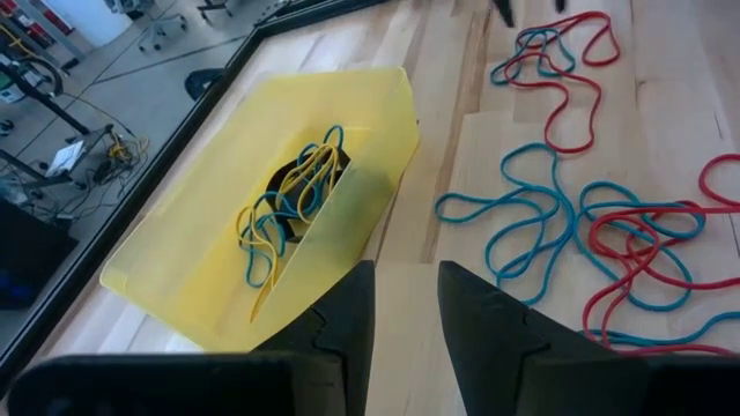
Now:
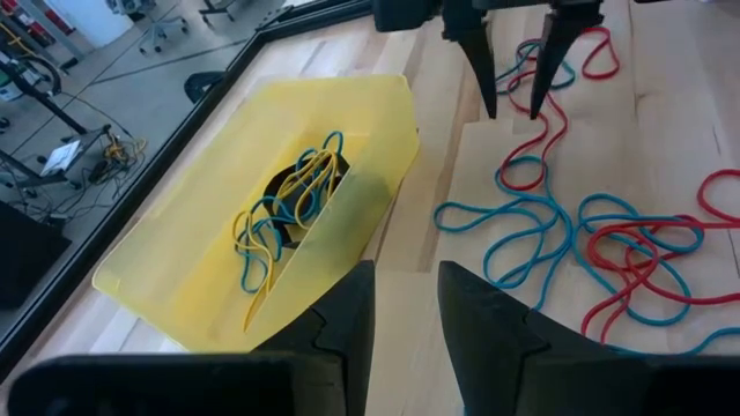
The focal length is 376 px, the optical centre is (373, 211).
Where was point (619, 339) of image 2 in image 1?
[620, 325]
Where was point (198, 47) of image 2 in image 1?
[197, 44]
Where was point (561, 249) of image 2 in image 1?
[563, 237]
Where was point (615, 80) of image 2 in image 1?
[616, 67]
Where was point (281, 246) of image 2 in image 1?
[284, 241]
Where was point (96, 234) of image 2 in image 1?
[102, 232]
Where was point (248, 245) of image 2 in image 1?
[251, 240]
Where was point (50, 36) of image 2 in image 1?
[50, 37]
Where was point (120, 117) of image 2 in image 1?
[122, 116]
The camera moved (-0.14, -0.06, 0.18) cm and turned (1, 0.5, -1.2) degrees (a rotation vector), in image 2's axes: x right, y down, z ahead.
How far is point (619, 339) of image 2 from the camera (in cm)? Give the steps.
In image 1: (620, 325)
Lens distortion: small
Without the rotation = (620, 325) rotated by (-1, -0.5, 1.2) degrees = (614, 337)
Disparity in x = 614 - 619 = -5 px, too small to triangulate
Estimated depth ≈ 19.5 cm
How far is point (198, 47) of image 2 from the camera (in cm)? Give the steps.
In image 1: (197, 44)
Lens distortion: small
Without the rotation = (197, 44) rotated by (-1, -0.5, 1.2) degrees = (198, 47)
Disparity in x = 198 - 198 = 0 px, too small to triangulate
Estimated depth ≈ 355.2 cm
